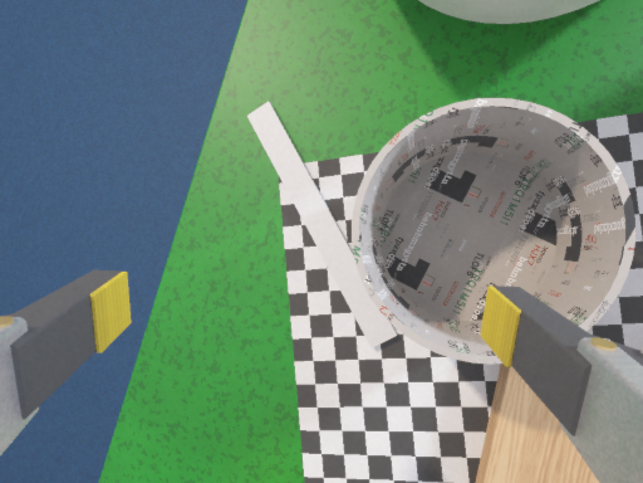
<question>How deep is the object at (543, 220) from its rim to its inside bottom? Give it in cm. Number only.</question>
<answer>6.9</answer>
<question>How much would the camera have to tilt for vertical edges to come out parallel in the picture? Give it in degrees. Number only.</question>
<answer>76</answer>
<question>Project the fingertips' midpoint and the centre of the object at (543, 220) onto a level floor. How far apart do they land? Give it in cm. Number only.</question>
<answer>6.2</answer>
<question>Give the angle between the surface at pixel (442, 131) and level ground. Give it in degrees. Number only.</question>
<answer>89</answer>
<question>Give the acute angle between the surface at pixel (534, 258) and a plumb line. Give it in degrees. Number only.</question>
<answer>90</answer>
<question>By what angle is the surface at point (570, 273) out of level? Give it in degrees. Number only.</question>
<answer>88</answer>
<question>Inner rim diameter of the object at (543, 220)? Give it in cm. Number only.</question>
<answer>9.7</answer>
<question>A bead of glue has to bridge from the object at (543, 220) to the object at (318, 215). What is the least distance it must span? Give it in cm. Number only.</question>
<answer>1.1</answer>
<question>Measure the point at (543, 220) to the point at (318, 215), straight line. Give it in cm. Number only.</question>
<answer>12.4</answer>
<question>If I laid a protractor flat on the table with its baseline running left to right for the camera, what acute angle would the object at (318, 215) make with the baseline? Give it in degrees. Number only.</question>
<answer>61</answer>
